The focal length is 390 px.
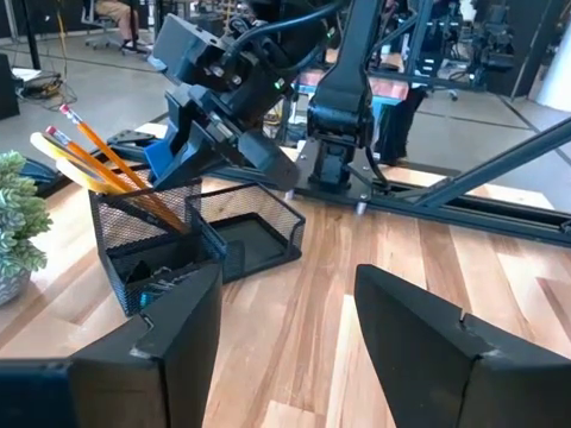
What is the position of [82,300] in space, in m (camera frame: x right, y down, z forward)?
(-0.196, 0.083, 0.357)

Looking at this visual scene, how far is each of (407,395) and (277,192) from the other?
0.535 m

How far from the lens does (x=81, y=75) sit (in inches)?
160.37

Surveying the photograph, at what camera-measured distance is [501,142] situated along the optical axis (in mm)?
3551

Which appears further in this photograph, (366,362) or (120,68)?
(120,68)

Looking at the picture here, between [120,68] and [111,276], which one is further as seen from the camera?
[120,68]

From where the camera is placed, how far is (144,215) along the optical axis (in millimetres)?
380

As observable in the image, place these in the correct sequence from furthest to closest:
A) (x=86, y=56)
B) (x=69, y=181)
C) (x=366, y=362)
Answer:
(x=86, y=56) → (x=69, y=181) → (x=366, y=362)

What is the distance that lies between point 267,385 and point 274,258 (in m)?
0.163

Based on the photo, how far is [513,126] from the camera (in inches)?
159.70

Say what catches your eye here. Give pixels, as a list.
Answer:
- black mesh organizer [189, 241]

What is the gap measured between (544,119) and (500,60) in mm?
3858

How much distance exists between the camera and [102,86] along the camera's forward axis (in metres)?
3.808

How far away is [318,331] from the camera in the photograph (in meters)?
0.364

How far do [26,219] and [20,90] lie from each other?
12.876ft

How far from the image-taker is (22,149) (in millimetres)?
2449

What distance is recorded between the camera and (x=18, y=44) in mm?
3832

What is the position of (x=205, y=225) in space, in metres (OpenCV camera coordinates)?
(-0.087, 0.012, 0.413)
